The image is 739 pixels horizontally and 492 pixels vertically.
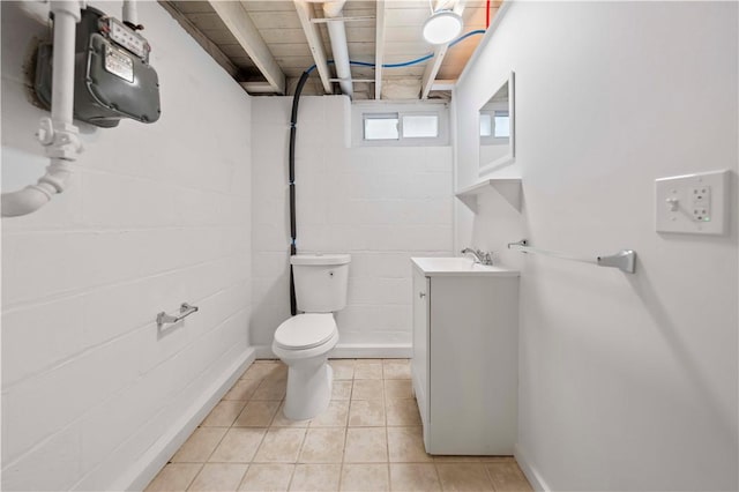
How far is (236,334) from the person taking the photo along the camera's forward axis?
2.21 meters

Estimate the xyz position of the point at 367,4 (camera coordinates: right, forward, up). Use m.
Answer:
(-0.01, 1.71, 1.35)

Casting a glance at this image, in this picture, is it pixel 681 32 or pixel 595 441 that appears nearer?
pixel 681 32

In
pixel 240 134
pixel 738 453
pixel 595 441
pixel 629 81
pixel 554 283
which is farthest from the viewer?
pixel 240 134

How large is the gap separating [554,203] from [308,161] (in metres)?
1.85

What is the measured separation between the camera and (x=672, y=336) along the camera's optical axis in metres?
0.67

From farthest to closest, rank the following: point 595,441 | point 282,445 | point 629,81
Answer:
point 282,445 → point 595,441 → point 629,81

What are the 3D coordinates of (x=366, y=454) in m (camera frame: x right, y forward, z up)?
(-0.01, 1.45, -0.99)

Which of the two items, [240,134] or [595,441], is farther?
[240,134]

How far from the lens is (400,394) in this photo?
1.96 metres

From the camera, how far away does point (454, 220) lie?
2.44 metres

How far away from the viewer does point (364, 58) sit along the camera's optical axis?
2.26 meters

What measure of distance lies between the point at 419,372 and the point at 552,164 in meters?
1.19

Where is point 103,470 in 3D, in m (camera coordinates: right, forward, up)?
(-0.96, 1.10, -0.81)

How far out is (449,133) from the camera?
99.3 inches

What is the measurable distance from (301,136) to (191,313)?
5.06ft

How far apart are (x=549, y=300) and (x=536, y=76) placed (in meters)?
0.89

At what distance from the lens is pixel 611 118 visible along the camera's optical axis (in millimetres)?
827

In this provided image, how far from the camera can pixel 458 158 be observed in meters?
2.31

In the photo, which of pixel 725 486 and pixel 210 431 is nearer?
pixel 725 486

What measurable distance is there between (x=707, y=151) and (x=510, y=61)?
3.58ft

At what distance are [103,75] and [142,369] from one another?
43.7 inches

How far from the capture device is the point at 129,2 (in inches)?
42.0
